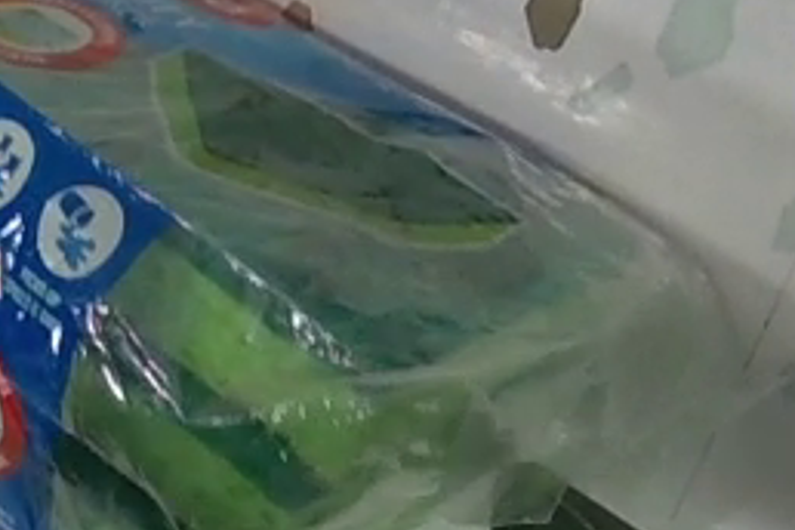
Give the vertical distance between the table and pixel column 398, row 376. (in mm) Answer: 74 millimeters.
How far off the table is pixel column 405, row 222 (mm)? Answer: 52 millimeters.
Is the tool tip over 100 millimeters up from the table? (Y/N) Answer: N.
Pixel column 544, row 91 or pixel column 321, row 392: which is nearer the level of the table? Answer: Pixel column 544, row 91.
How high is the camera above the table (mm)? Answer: 174 millimeters.
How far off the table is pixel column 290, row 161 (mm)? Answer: 54 millimeters.
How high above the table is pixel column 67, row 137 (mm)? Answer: 73 millimeters.
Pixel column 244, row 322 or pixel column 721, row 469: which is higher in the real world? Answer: Pixel column 244, row 322.
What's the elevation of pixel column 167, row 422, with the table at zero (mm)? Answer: 81 millimeters.
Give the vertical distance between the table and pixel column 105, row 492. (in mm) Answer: 81 millimeters.
